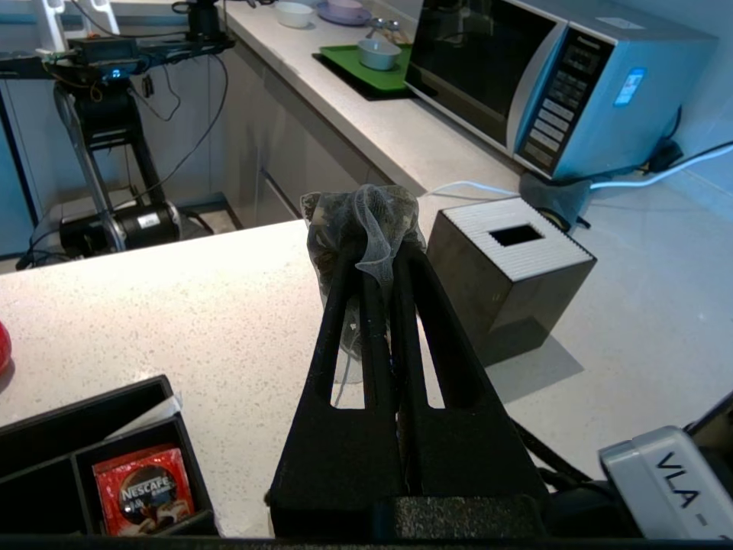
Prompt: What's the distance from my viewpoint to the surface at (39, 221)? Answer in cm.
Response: Approximately 156.8 centimetres.

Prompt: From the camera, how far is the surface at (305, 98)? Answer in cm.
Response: Approximately 119.5 centimetres.

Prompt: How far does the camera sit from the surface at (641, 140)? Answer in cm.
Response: Approximately 94.7 centimetres.

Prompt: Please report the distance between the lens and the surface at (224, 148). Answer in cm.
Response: Approximately 178.4 centimetres.

